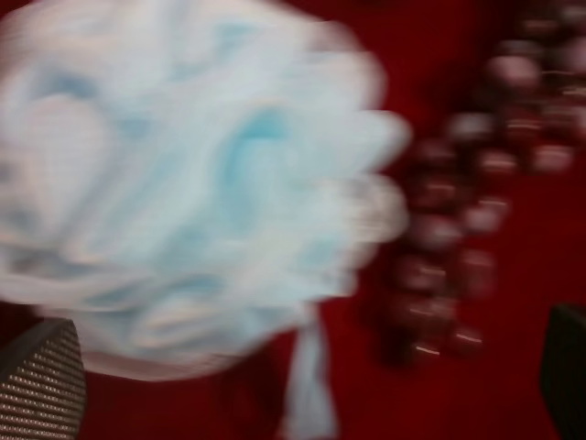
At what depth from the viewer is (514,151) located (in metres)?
0.276

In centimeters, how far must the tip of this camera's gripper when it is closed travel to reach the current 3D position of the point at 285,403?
14.9

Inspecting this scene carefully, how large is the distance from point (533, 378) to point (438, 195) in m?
0.115

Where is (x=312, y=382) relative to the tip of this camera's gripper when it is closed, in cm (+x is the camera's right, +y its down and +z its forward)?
(0.4, 4.8, 14.4)

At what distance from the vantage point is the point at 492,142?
0.276 metres

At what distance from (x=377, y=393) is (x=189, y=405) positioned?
9.1cm

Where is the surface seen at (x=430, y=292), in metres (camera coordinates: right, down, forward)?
(0.066, 0.035, 0.272)

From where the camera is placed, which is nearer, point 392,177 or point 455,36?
point 392,177

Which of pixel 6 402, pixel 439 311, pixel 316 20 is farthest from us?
pixel 316 20

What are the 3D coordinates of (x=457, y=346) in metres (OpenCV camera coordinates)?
(0.082, 0.064, 0.287)

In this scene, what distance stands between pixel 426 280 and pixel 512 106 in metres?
0.094

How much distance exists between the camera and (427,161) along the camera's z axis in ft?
0.939

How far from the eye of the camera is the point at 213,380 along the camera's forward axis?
25.0 cm

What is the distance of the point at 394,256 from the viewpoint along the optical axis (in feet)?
0.939

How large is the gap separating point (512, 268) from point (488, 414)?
0.079m

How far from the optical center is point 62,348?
0.365 feet

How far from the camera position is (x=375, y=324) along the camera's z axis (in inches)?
11.04

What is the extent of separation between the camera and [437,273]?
0.272 metres

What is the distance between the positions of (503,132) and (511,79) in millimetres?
30

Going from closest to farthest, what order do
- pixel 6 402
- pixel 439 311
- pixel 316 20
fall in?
pixel 6 402 → pixel 439 311 → pixel 316 20

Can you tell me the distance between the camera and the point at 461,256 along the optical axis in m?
0.274

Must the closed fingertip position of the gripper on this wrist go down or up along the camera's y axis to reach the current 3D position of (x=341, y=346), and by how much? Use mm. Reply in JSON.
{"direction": "down", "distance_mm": 33}

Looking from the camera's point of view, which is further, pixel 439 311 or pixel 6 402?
pixel 439 311

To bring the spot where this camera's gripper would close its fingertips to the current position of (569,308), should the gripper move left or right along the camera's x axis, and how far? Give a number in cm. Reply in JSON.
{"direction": "right", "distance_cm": 5.1}

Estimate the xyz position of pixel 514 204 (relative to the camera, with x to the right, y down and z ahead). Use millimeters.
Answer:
(124, -9, 320)

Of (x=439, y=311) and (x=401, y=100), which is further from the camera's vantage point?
(x=401, y=100)
